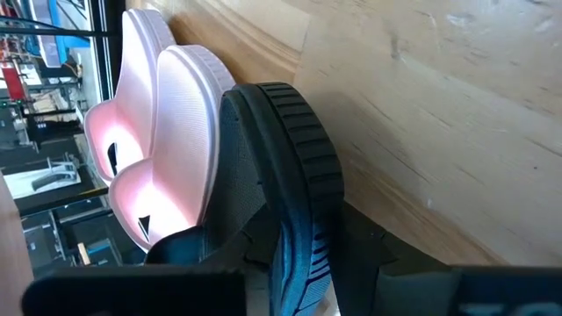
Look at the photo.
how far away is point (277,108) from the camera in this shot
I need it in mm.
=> 101 mm
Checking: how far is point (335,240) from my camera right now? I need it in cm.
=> 8.6 cm
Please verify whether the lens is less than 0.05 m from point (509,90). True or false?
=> false
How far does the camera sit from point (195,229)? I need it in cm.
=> 18.2 cm
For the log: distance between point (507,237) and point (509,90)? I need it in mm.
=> 46 mm
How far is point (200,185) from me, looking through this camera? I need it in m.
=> 0.180 m
